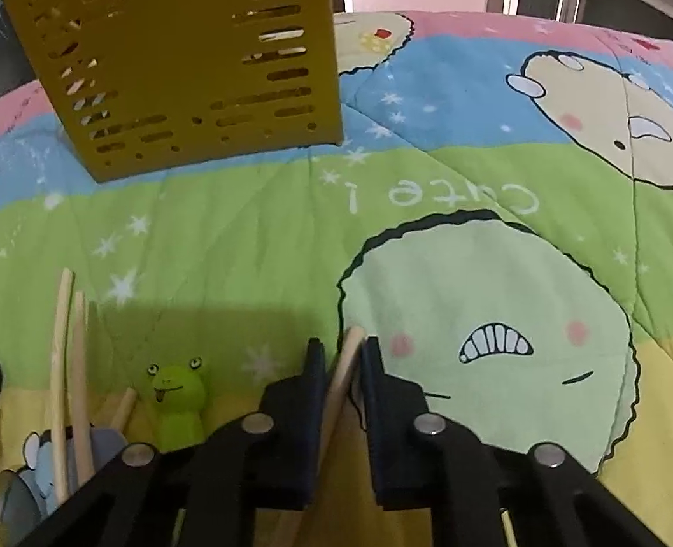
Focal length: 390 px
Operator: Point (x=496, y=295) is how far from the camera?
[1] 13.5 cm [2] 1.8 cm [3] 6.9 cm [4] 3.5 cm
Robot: [1]
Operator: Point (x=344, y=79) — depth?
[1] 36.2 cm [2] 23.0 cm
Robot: [2]
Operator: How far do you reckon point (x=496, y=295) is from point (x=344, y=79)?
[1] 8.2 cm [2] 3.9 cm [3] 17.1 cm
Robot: [3]
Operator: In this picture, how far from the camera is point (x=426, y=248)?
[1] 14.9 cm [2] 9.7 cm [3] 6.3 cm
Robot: [1]
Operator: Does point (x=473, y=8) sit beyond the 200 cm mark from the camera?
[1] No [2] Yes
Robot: [1]
